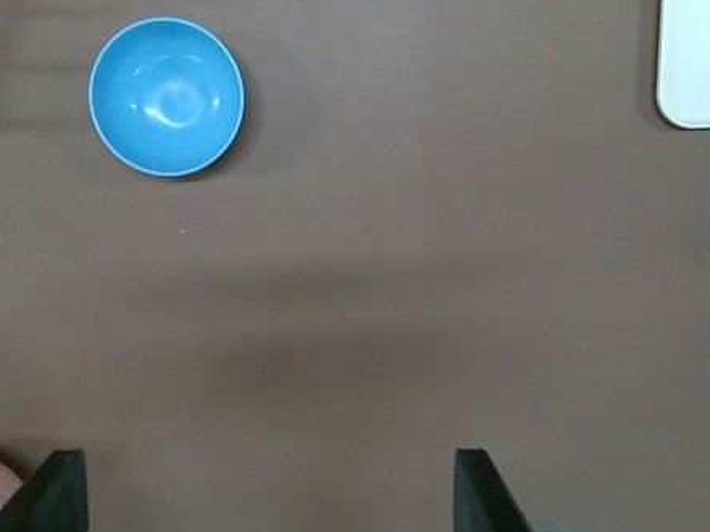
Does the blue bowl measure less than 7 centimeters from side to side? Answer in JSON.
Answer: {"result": false}
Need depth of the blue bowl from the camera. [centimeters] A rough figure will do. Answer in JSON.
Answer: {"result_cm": 57}
